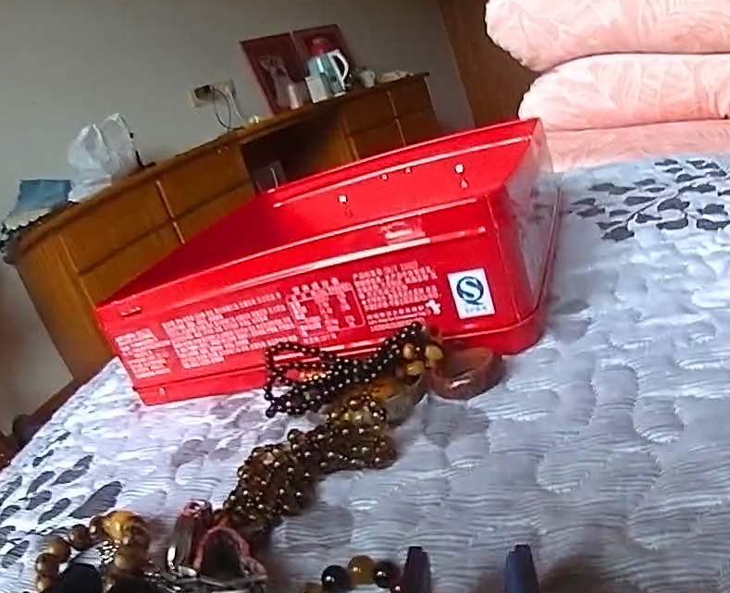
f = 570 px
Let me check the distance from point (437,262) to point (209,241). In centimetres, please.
about 24.5 centimetres

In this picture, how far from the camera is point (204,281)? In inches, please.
about 10.4 inches

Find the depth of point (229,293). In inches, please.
about 10.4 inches

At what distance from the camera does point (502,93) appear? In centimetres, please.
about 397.7 centimetres

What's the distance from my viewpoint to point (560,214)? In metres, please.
about 0.359 metres

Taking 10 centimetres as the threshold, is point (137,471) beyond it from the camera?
yes

